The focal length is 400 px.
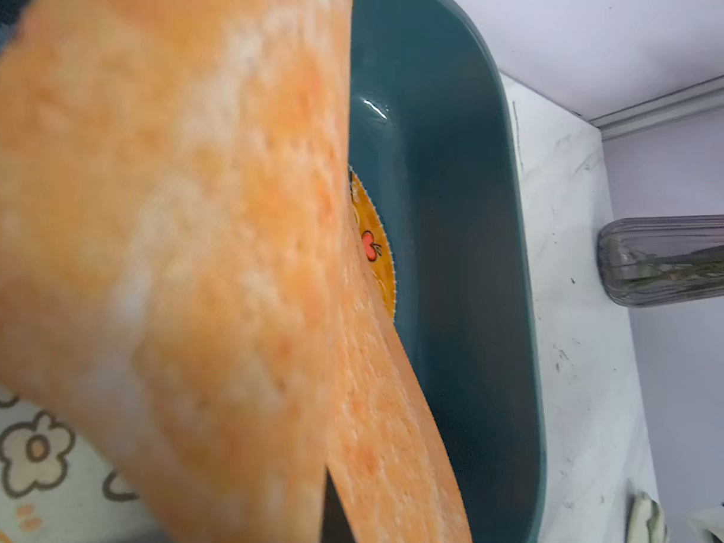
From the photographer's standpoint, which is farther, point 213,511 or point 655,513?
point 655,513

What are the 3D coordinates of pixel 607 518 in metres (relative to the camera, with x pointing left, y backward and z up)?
(-0.236, -0.474, -0.230)

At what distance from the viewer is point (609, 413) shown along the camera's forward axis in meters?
0.515

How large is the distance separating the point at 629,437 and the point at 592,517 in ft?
0.473

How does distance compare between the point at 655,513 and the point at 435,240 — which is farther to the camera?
the point at 655,513

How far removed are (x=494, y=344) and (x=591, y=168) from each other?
1.438 feet

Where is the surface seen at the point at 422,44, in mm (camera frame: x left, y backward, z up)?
(-29, -212, 111)

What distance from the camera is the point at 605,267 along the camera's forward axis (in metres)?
0.551

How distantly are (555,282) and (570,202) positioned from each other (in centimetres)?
10.9

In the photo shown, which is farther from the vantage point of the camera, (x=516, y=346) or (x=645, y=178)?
(x=645, y=178)

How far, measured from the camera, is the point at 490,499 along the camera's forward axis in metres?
0.213

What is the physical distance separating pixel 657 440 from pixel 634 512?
15.6 centimetres

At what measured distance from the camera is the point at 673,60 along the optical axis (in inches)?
20.44

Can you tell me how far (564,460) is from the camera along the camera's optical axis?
414mm

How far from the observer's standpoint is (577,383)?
459 millimetres

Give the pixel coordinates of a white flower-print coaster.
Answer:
[13, 450]

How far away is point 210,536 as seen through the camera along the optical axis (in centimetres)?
6.1

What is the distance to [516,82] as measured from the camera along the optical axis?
17.27 inches
